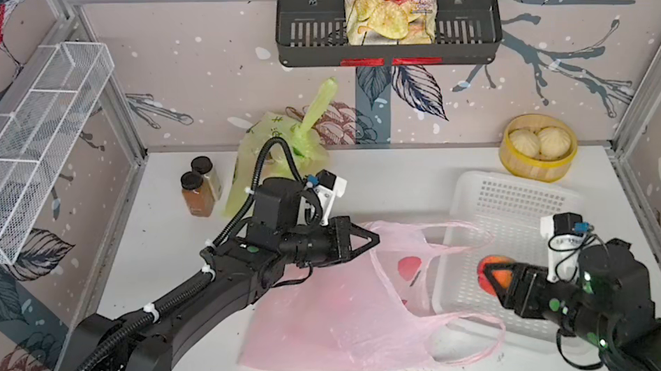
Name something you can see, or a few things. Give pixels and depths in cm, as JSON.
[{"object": "brown spice jar", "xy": [198, 197], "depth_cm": 105.8}, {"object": "yellow bowl with buns", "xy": [535, 147], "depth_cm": 115.4}, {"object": "white wire mesh shelf", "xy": [75, 73], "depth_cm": 94.2}]
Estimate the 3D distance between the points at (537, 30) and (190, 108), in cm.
80.0
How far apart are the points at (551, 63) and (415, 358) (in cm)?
73.3
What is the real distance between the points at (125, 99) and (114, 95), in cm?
4.1
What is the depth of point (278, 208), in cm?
67.7
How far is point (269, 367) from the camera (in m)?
0.880
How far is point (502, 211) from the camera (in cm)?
106.4
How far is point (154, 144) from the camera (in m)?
1.267
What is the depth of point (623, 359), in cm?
53.9
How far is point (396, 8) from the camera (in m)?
0.876
